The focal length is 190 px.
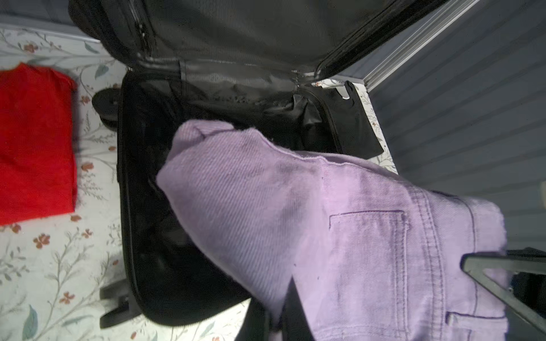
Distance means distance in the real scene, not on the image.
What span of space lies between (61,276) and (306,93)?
485 mm

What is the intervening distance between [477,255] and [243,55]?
1.253 feet

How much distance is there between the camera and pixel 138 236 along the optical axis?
21.9cm

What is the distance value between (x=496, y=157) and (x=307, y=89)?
1.672ft

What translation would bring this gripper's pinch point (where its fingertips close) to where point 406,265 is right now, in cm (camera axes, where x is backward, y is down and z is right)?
(-7.8, 2.9, 12.1)

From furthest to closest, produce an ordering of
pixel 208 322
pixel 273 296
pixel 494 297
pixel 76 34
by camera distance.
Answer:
pixel 76 34 → pixel 208 322 → pixel 494 297 → pixel 273 296

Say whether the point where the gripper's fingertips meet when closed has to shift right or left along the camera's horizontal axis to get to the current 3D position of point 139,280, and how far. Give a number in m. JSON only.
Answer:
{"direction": "left", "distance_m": 0.139}

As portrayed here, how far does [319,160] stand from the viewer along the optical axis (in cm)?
17.7

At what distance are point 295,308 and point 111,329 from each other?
337 millimetres

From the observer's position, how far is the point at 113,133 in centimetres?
33.2

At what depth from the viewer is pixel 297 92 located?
1.341 feet

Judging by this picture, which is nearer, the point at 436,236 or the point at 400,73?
the point at 436,236

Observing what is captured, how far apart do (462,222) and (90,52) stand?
60.5 centimetres

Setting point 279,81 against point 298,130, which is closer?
point 279,81

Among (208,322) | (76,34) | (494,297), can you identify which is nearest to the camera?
(494,297)

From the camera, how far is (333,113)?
1.821 ft

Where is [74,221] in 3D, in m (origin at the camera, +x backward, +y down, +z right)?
(-0.278, 0.069, -0.290)

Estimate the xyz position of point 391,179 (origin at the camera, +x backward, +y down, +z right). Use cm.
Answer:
(-18.5, 0.8, 11.4)

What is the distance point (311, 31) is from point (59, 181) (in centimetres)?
41.6

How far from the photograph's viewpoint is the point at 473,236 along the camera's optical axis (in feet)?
0.613

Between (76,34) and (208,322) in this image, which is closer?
(208,322)

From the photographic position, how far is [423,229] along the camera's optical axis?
0.179 meters

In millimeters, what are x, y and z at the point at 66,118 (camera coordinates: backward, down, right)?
(-294, -76, -319)

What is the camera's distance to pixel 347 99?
594 millimetres

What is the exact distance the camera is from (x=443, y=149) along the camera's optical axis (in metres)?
0.577

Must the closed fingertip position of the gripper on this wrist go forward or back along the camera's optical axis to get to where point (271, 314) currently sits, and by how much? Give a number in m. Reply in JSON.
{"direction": "back", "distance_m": 0.024}

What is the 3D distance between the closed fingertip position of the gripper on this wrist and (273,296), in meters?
0.020
